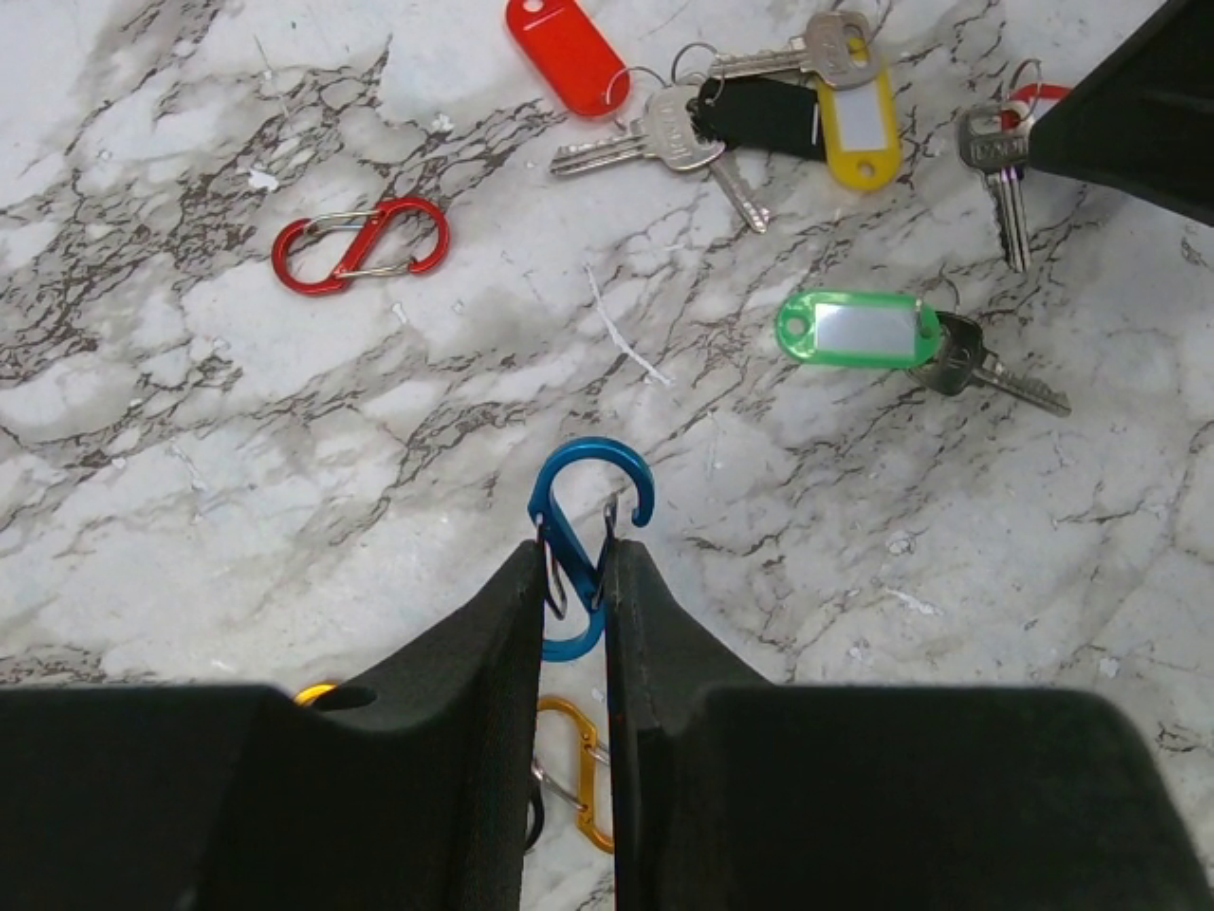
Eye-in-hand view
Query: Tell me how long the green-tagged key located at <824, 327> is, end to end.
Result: 4.9 centimeters
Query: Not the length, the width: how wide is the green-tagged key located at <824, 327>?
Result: 2.2 centimeters
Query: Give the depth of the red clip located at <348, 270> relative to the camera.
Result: 21.1 centimeters
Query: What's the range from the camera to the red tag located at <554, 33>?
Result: 22.2 centimeters
